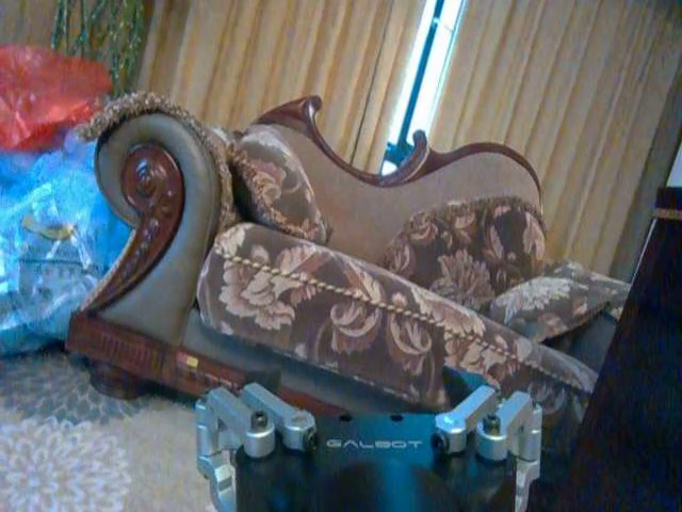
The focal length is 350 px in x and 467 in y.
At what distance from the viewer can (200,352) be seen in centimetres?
94.5

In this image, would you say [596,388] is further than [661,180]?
No

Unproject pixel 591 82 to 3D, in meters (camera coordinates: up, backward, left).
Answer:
(0.968, -2.507, -1.796)

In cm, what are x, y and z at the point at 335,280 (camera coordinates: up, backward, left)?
(-3.9, -91.6, 2.7)

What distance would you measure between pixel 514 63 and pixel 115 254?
2536 mm

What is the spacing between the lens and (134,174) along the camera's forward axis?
853 mm

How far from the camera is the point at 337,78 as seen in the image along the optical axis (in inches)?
89.97

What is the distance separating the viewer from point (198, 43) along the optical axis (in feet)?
7.289

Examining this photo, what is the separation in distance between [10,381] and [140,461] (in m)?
0.367

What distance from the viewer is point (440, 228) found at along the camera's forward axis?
1593 millimetres

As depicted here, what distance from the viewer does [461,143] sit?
2440 millimetres

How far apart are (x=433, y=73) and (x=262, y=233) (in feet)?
6.107

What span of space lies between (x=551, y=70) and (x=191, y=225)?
8.552 ft

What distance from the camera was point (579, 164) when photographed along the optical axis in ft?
8.530

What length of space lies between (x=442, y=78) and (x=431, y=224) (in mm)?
1147

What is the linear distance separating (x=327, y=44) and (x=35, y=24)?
1611 millimetres

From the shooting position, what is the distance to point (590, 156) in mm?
2599

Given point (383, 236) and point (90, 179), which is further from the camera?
point (383, 236)

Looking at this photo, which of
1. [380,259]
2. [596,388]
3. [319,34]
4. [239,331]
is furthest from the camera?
[319,34]

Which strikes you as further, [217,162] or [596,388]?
[217,162]

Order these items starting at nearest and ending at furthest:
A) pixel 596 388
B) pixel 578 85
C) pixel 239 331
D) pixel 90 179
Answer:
pixel 596 388, pixel 239 331, pixel 90 179, pixel 578 85

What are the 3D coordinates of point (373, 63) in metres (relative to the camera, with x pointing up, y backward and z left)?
(0.971, -2.281, -0.185)

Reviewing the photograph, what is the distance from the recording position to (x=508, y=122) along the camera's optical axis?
2.468 meters
